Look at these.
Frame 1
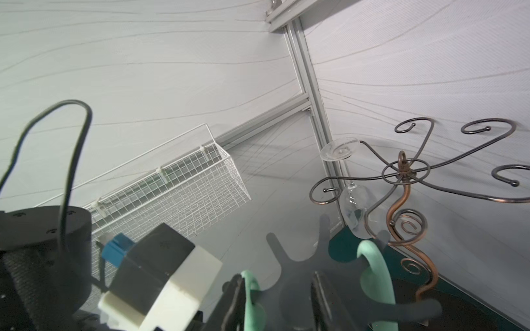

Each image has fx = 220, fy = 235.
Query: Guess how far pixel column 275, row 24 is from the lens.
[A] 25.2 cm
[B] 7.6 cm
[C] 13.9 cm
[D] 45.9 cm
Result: D
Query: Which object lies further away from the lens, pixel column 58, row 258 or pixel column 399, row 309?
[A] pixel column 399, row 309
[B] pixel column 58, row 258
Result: B
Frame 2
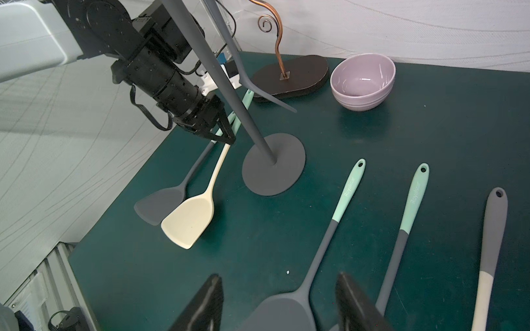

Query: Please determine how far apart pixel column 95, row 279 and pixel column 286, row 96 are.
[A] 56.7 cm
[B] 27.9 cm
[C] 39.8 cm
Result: A
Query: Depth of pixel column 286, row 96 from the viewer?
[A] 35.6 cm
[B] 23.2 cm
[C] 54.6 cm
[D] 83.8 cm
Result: C
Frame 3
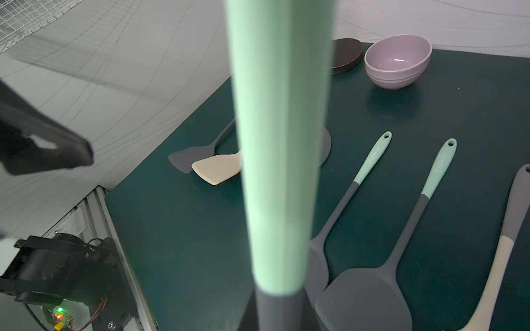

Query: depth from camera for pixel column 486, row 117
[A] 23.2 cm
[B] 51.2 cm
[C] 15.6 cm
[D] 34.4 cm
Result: D
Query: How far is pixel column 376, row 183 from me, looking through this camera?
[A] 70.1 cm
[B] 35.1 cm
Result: B
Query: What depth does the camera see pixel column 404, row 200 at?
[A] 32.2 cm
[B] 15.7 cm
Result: A
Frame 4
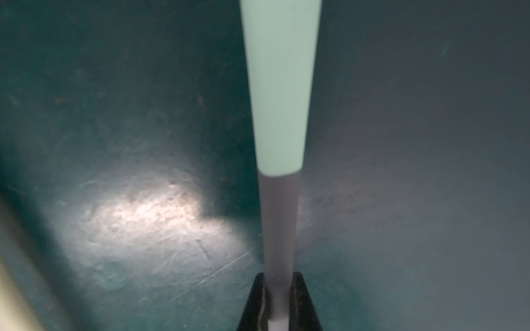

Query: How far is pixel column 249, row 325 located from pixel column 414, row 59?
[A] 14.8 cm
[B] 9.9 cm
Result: B
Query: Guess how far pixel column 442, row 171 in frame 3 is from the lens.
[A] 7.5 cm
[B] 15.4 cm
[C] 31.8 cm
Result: C
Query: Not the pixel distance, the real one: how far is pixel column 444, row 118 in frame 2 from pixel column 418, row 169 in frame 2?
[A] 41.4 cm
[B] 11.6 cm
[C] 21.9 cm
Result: B
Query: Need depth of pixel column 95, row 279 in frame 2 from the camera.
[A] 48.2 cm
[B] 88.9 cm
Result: A
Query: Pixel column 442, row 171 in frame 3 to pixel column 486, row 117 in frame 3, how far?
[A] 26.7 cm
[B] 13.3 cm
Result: B
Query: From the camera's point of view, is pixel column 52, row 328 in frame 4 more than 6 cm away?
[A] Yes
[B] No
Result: A
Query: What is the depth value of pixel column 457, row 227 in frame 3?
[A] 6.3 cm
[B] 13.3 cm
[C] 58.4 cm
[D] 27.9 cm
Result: D
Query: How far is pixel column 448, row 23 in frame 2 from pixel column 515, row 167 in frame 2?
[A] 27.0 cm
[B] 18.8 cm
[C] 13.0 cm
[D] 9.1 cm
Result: A
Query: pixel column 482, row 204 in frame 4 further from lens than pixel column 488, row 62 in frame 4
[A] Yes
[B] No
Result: A
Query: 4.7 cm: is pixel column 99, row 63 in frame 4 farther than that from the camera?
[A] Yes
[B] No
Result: A
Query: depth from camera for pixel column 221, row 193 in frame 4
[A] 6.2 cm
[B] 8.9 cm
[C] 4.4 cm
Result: B
